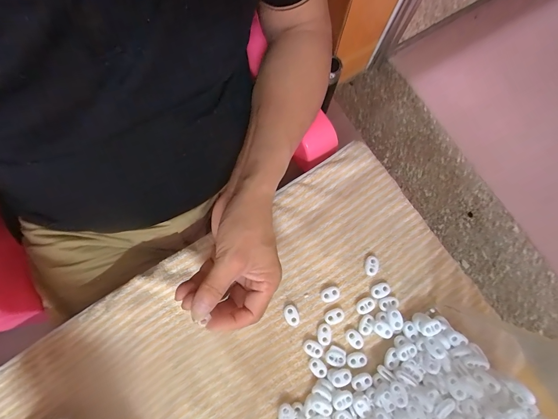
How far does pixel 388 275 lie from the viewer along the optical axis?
331mm

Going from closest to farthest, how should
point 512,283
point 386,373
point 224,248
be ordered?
1. point 224,248
2. point 386,373
3. point 512,283

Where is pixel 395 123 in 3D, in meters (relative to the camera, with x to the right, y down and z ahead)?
(0.373, -0.276, 0.899)

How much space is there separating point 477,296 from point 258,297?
0.876ft

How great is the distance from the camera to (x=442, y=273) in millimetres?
331

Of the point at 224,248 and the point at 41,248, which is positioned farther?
the point at 41,248

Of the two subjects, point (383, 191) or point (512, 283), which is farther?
point (512, 283)

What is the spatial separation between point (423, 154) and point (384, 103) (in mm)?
211

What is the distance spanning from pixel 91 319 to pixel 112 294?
0.106ft

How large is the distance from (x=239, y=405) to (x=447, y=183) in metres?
0.860

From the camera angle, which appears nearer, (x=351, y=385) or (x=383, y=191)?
(x=351, y=385)

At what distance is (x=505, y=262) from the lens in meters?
0.827

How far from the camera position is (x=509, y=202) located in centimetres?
94.9

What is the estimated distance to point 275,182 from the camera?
278mm

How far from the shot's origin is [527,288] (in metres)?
0.828

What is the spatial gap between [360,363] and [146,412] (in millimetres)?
235

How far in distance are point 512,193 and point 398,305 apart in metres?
0.861

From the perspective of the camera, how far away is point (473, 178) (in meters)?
0.892

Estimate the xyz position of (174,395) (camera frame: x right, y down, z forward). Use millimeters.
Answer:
(-112, 200, 302)

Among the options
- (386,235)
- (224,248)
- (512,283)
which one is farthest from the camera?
(512,283)

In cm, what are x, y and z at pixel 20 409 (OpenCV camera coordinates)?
(-26.1, 20.1, 28.3)

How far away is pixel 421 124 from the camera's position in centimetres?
91.7

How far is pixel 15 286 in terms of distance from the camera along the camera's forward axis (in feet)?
1.089
